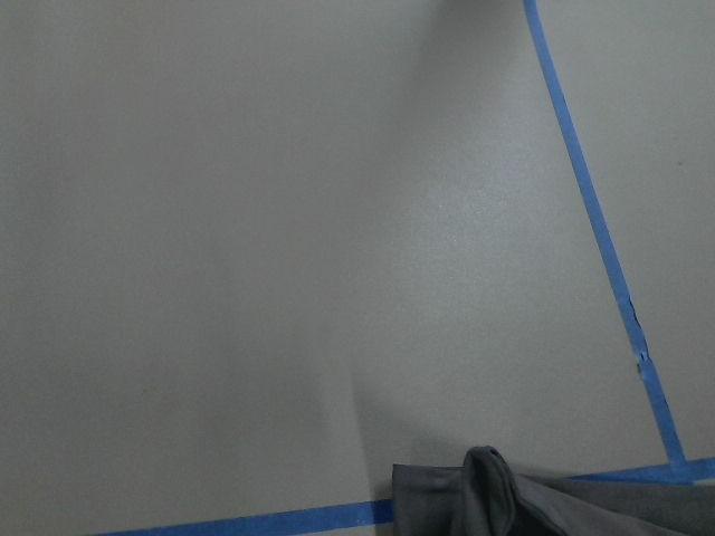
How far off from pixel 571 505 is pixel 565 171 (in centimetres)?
19.9

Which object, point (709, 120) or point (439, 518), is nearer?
point (439, 518)

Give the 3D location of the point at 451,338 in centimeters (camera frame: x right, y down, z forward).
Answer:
(5.1, 3.7, 28.2)

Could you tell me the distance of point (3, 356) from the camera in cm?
25.2

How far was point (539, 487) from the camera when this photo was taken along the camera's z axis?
254mm

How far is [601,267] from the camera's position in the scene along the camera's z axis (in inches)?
12.21

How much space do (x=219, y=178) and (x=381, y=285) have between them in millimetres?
114

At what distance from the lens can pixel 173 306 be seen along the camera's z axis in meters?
0.272

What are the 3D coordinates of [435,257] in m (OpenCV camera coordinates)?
(0.044, -0.008, 0.300)

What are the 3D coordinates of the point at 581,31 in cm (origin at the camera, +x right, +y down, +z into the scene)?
(16.6, -17.8, 38.6)

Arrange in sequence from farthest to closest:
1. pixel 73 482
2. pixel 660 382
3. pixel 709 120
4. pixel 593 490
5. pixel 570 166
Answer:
pixel 709 120
pixel 570 166
pixel 660 382
pixel 593 490
pixel 73 482

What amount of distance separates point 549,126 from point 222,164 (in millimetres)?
214

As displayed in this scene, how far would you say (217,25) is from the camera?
1.142 ft

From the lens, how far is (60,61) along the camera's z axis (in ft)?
1.056

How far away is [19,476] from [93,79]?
22.8 centimetres

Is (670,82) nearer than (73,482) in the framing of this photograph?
No

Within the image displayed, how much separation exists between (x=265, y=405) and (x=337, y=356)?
4.4cm

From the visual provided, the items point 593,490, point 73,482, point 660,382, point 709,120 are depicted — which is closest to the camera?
point 73,482

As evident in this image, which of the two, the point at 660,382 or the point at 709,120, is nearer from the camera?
the point at 660,382

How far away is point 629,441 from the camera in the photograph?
0.890ft

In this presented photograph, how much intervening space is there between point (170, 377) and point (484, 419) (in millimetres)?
160

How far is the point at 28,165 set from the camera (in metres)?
0.292

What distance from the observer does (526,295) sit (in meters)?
0.297
